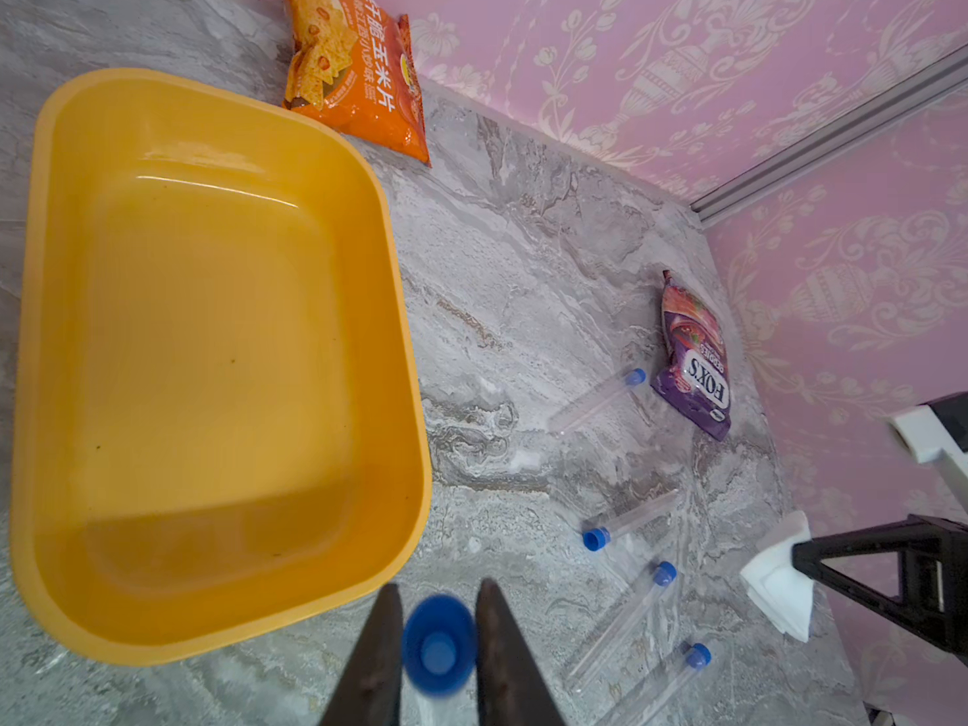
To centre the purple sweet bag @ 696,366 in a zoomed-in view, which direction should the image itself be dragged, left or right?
Left.
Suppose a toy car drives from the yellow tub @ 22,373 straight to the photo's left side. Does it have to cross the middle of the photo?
No.
